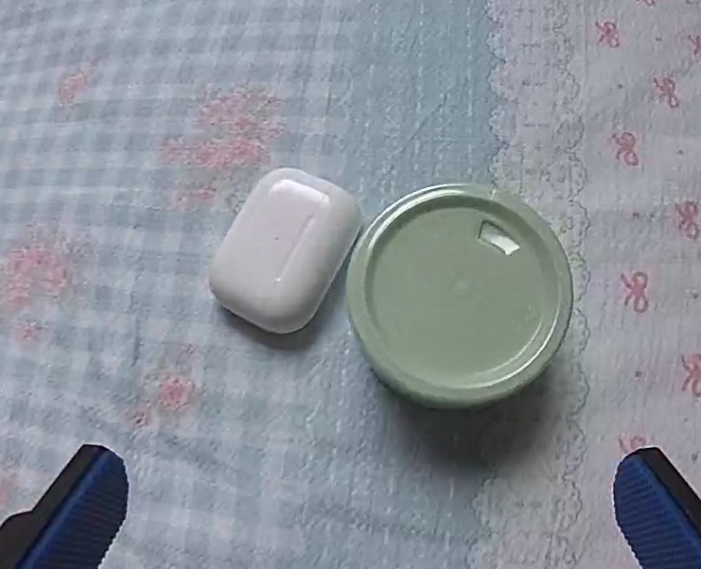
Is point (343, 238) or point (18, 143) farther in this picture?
point (18, 143)

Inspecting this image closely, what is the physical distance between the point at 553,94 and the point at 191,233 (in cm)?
16.0

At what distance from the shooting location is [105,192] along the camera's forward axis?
238 millimetres

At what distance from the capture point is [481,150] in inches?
8.69

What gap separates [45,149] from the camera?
251mm

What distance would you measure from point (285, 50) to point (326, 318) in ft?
0.406

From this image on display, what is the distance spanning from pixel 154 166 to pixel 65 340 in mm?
83

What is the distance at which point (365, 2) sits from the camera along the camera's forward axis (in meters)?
0.248

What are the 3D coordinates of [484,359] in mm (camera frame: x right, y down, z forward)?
(39, 22, 164)

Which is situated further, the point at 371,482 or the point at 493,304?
the point at 371,482

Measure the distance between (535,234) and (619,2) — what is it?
151 mm

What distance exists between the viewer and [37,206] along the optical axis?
242 mm

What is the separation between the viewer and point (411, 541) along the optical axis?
186mm

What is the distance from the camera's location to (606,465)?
183mm

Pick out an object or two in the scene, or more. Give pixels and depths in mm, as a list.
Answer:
- white earbud case [284, 249]: 203 mm
- checked floral sheet [33, 116]: 259 mm
- green round jar [460, 296]: 170 mm

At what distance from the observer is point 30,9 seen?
0.283m

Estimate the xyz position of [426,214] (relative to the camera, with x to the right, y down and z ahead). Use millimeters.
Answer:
(23, -22, 178)

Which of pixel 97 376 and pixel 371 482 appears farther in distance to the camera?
pixel 97 376
